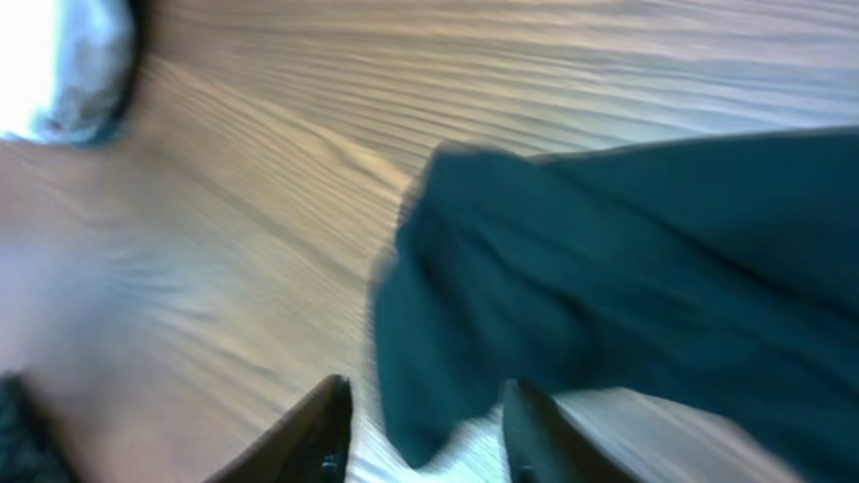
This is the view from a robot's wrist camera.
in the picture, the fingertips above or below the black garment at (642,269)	below
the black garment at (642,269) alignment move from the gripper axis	right 9.6cm; down 2.1cm
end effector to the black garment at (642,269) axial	9.9cm
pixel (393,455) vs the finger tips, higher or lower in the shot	lower
